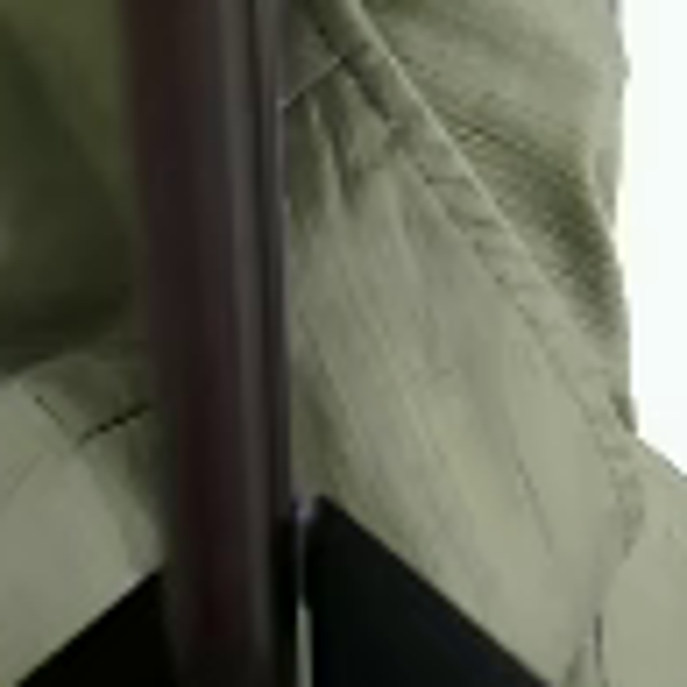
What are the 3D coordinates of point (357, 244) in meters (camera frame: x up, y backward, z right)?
(0.015, -0.255, 0.002)

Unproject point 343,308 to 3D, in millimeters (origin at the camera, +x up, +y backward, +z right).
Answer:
(5, -250, 0)

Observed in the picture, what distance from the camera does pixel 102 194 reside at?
274 mm

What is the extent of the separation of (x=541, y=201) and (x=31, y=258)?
9.1 cm

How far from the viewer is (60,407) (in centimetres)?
25.3

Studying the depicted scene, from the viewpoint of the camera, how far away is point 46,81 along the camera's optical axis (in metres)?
0.272

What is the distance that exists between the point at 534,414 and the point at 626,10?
0.128 meters

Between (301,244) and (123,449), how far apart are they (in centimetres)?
4.0

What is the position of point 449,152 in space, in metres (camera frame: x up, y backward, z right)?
(0.029, -0.262, 0.016)

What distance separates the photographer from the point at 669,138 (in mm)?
352

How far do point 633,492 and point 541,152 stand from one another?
0.220 ft

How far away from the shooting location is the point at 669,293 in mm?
346

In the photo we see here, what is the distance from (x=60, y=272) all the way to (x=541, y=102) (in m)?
0.091

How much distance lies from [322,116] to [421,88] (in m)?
0.040

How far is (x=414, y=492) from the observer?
0.242m

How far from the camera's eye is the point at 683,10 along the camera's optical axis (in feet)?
1.174

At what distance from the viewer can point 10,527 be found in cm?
24.4

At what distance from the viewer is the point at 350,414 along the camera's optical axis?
0.244 meters
